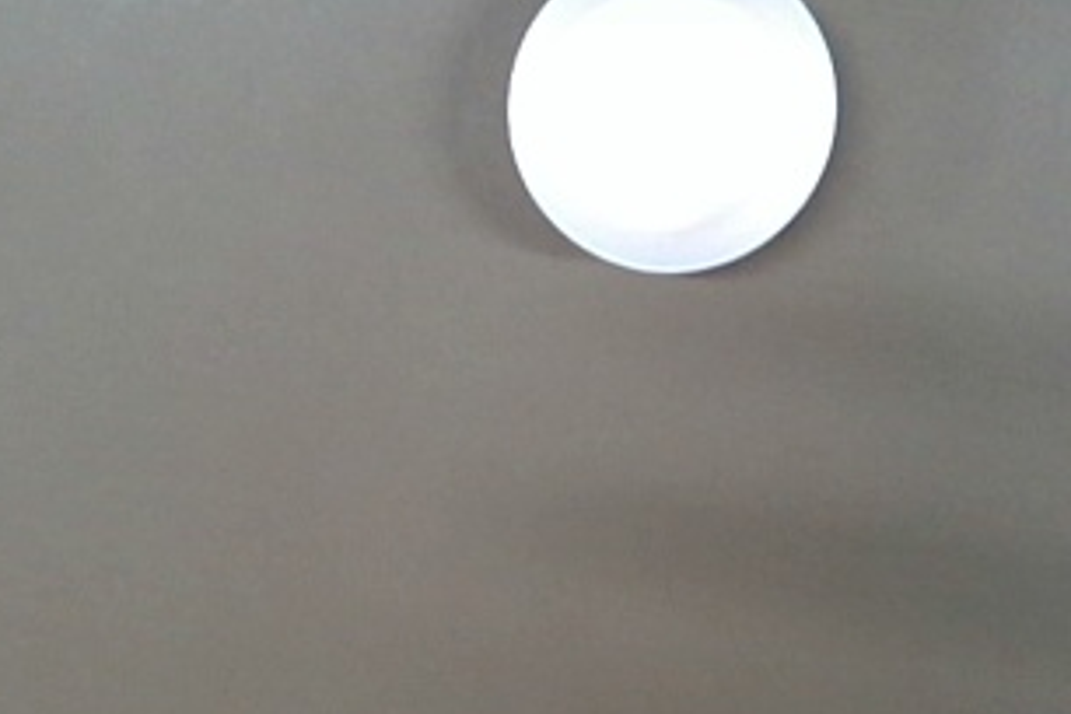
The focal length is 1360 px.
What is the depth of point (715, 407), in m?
0.56
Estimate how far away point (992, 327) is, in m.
0.55
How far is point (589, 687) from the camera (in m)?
0.59
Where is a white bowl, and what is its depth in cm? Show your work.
Position in the image: (677, 103)
Endpoints: (509, 108), (838, 108)
Apparent size = 838 − 509 = 329 px
Real size ≈ 12.3 cm
Distance = focal length × real size ÷ apparent size = 1360 × 12.3 ÷ 329 = 50.8 cm
